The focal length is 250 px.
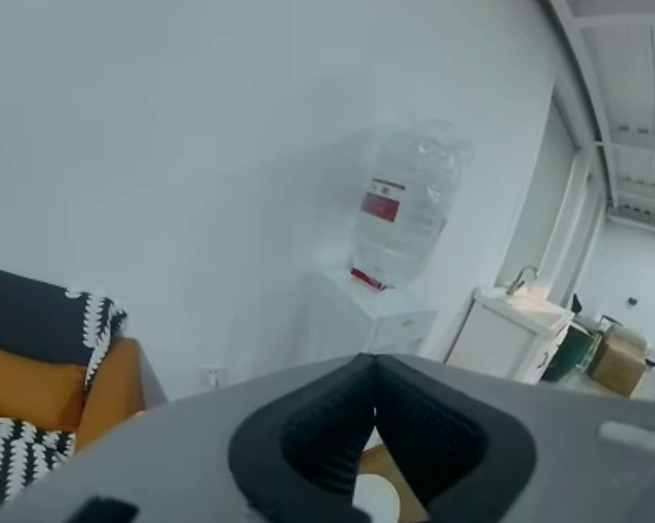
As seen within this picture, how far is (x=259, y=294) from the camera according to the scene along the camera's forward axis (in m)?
0.80

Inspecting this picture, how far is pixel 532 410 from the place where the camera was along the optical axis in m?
0.06

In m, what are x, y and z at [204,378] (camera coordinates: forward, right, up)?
(0.834, -0.432, -0.408)

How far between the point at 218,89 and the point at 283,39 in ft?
0.73

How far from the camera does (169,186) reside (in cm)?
59.1

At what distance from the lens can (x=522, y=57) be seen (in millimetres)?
861

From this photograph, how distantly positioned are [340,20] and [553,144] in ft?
7.62

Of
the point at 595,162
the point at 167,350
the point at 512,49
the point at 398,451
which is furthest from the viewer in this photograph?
the point at 595,162

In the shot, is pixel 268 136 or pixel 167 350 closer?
pixel 268 136

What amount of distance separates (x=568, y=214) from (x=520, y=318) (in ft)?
7.07

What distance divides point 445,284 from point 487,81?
1.03m

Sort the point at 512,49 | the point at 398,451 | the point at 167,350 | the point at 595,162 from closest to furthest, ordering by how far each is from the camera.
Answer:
the point at 398,451
the point at 167,350
the point at 512,49
the point at 595,162

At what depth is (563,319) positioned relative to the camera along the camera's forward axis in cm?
130.8

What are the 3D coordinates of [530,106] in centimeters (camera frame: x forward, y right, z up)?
(102.4, 118.5, 91.9)

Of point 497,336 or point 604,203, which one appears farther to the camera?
point 604,203

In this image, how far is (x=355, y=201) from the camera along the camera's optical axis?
80.7 centimetres

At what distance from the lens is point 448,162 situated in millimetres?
609

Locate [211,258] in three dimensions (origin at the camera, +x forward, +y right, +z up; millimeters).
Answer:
(701, -328, 5)

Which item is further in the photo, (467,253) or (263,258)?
(467,253)

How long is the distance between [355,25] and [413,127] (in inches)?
14.80

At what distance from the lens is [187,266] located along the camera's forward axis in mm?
684

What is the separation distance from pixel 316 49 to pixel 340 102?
0.17m

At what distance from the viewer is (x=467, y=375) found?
0.09m
